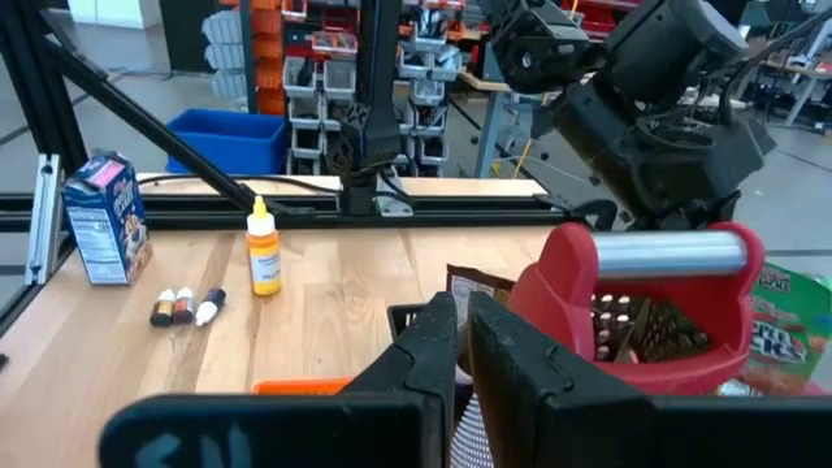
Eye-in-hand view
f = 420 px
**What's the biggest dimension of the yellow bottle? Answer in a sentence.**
I'd put the yellow bottle at 11.4 cm.

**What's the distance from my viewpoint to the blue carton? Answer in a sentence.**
It's 42.2 cm away.

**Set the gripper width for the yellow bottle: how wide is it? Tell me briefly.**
Around 3.5 cm, I'd say.

